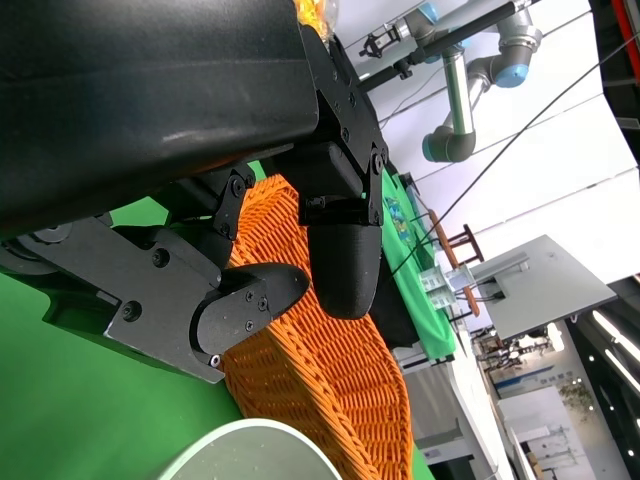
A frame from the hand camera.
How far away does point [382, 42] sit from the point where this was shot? 1.332 m.
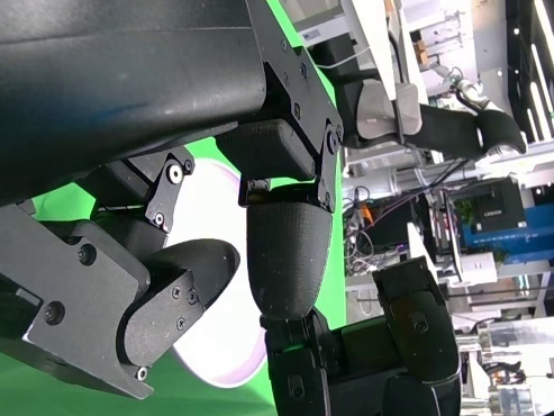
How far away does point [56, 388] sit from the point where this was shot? 0.397 m.
